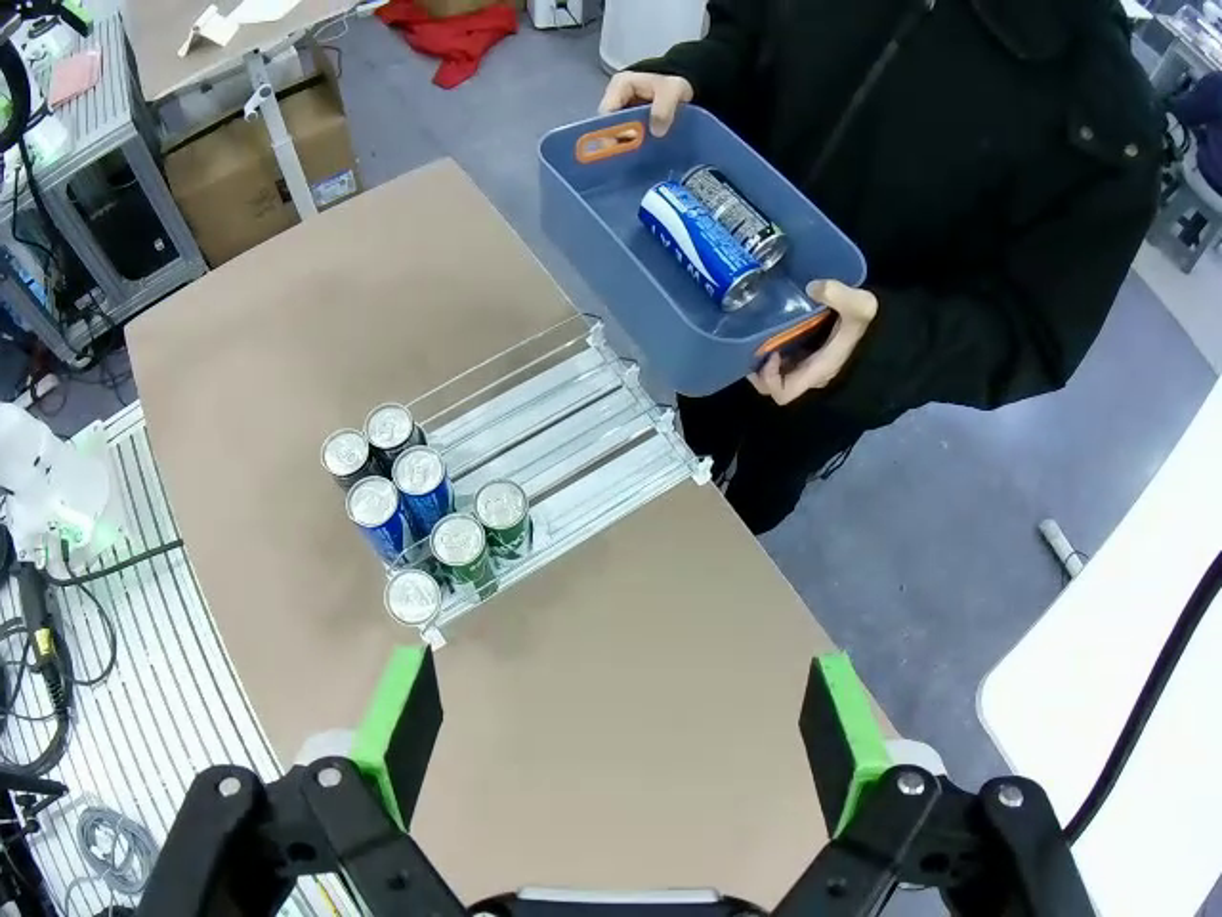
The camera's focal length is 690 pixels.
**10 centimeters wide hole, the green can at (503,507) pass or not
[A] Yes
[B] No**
[A]

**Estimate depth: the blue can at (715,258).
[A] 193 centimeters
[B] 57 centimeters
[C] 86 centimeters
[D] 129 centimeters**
[B]

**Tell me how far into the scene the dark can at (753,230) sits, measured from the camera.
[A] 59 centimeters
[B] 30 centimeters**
[A]

